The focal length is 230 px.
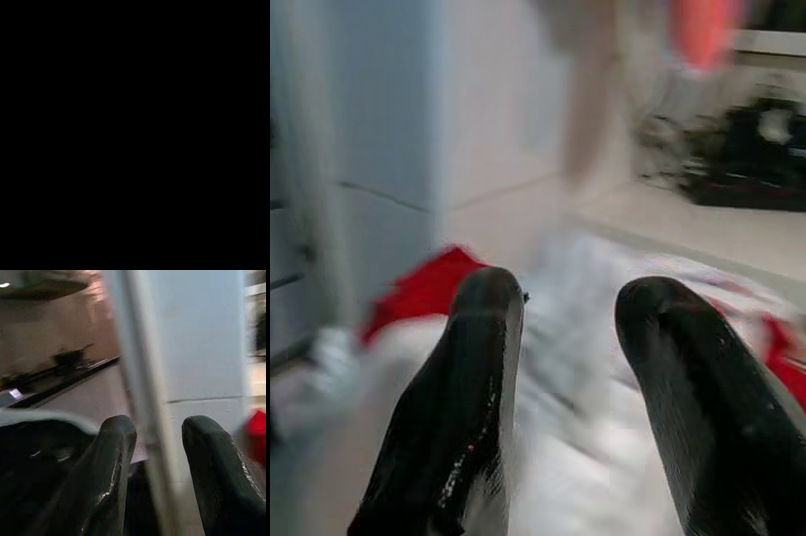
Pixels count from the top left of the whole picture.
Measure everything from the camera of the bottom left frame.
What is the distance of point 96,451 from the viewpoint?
70 mm

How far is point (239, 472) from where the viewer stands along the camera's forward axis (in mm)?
59

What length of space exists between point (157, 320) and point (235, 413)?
189 millimetres

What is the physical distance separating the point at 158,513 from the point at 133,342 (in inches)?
14.89

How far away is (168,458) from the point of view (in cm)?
42.0

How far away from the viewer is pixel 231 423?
36.2 centimetres

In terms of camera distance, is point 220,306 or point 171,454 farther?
point 171,454

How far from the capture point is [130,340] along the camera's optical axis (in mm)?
340

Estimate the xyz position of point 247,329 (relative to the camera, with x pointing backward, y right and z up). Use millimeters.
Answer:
(-296, 154, 98)

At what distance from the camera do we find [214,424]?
84 millimetres

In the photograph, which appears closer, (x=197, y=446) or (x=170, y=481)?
(x=197, y=446)

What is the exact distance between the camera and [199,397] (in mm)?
361

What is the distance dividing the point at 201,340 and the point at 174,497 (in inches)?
12.59

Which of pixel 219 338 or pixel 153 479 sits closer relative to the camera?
pixel 219 338

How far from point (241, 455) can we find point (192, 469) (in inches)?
1.21

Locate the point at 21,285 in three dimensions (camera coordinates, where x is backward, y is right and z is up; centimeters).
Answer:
(-103.6, -50.6, 53.2)

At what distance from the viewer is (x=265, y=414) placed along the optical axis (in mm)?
327
